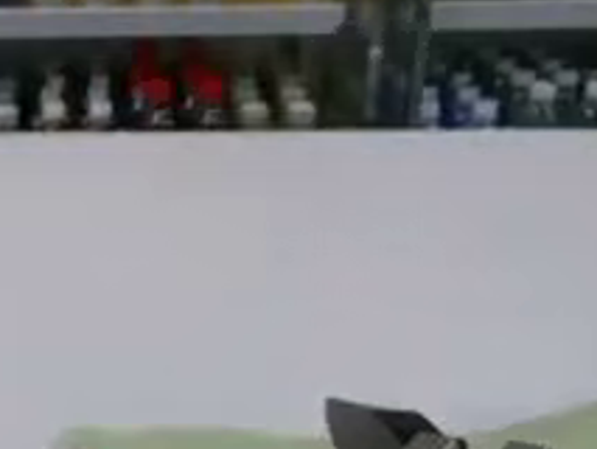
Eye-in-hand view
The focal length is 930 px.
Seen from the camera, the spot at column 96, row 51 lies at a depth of 1446 millimeters.
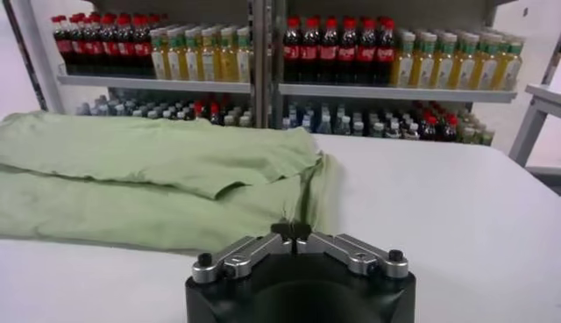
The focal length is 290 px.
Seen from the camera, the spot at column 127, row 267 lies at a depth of 232 millimeters.
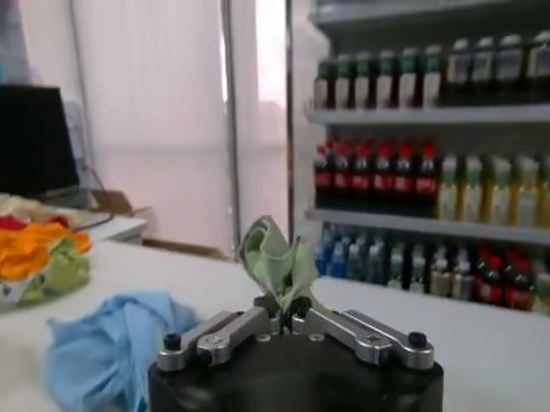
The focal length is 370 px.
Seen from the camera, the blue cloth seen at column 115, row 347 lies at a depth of 409 millimeters.
